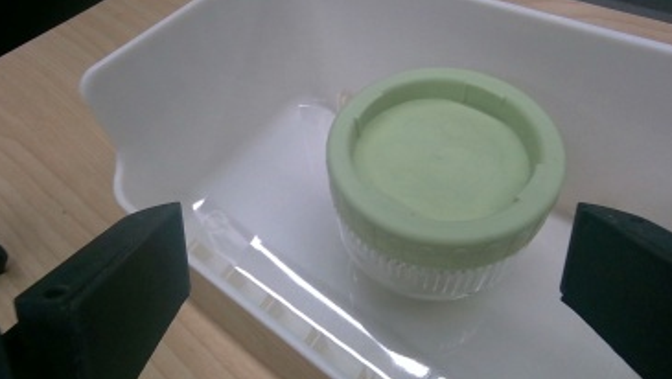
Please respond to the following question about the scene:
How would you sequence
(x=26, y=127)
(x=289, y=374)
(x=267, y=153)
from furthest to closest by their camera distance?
1. (x=26, y=127)
2. (x=267, y=153)
3. (x=289, y=374)

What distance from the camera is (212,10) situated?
0.186 metres

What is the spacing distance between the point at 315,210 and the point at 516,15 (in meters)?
0.129

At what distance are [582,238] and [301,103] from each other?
0.202m

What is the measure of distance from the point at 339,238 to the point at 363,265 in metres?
0.048

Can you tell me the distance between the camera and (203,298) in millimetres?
195

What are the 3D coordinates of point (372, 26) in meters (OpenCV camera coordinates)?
(0.019, -0.082, 0.201)

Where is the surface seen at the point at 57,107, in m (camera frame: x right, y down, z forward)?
(-0.206, -0.061, 0.296)

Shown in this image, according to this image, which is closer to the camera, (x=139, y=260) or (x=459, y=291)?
(x=139, y=260)

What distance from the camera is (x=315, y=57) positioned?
0.784ft

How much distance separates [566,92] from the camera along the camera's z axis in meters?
0.163

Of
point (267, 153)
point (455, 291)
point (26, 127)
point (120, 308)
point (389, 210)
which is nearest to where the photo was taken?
point (120, 308)

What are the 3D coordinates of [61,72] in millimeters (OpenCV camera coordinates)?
(-221, -94, 321)

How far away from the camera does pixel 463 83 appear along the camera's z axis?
6.06 inches

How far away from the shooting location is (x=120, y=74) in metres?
0.164

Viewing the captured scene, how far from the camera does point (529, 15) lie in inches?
5.98

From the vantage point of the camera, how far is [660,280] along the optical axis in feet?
0.224

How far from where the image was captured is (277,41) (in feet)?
0.729

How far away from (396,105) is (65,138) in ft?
0.788

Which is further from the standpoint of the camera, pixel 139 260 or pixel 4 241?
pixel 4 241

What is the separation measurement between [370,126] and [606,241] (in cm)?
9.3

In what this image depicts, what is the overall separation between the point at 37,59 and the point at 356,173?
13.60 inches

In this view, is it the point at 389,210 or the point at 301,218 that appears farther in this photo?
the point at 301,218
